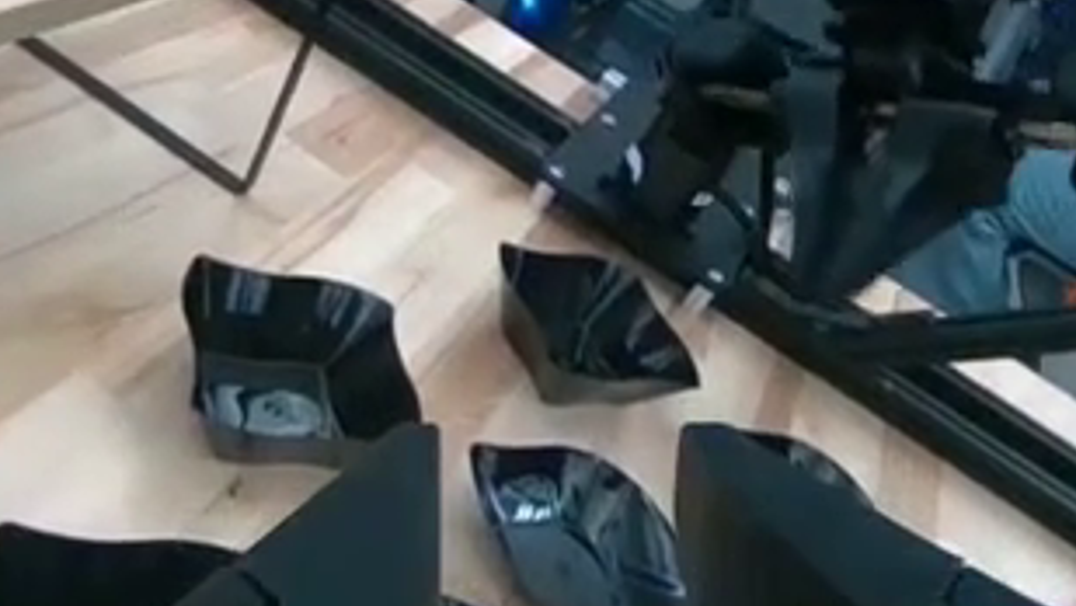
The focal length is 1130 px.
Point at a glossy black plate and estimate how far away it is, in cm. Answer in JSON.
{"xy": [304, 391], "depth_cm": 45.0}
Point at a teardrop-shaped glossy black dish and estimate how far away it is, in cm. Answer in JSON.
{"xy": [583, 531], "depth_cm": 44.0}
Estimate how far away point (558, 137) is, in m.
0.716
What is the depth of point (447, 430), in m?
0.490
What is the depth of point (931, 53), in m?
0.386
